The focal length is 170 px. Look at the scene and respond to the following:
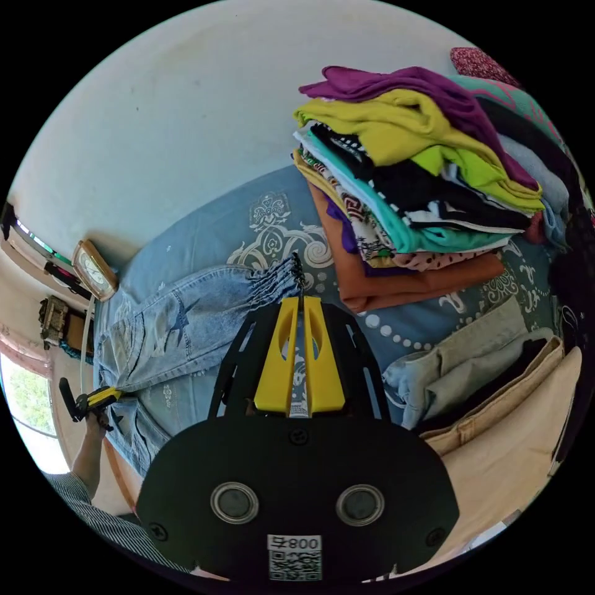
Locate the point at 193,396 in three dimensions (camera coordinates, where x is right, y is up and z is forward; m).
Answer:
(-0.231, -0.202, 0.300)

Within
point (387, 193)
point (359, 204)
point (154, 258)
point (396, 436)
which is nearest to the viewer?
point (396, 436)

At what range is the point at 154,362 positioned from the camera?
377mm

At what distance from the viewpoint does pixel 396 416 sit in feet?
0.609

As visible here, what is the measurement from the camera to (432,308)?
0.223 meters

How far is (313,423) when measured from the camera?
0.048m

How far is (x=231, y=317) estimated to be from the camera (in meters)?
0.321

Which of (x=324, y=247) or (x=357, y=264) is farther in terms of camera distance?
(x=324, y=247)

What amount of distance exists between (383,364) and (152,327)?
610 millimetres

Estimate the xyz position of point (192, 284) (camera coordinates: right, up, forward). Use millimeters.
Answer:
(-270, 45, 383)

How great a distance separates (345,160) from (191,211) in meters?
0.638

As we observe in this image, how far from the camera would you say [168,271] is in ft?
1.529

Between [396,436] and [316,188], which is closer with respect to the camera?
[396,436]

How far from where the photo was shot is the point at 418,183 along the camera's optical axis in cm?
10.6

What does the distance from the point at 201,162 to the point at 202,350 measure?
557 mm

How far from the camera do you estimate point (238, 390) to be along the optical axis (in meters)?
0.062

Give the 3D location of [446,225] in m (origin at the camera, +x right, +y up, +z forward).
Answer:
(0.130, 0.068, 0.112)

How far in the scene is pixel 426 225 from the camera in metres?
0.117

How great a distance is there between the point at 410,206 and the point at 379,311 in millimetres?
163

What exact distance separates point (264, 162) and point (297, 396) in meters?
0.624

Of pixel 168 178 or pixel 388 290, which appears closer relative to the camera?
pixel 388 290

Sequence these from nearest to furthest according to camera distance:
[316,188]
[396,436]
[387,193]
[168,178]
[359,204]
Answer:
[396,436], [387,193], [359,204], [316,188], [168,178]

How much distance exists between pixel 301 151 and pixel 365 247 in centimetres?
30.7
